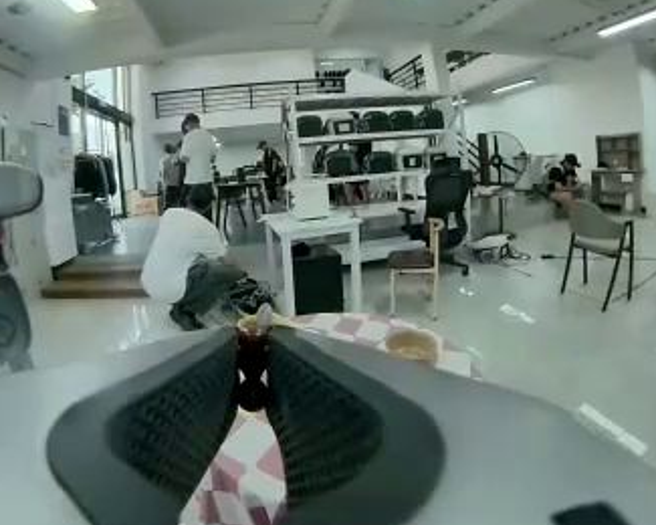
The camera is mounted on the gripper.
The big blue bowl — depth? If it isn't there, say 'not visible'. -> not visible
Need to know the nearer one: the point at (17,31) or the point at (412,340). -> the point at (412,340)
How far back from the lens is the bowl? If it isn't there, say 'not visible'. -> 0.73 metres
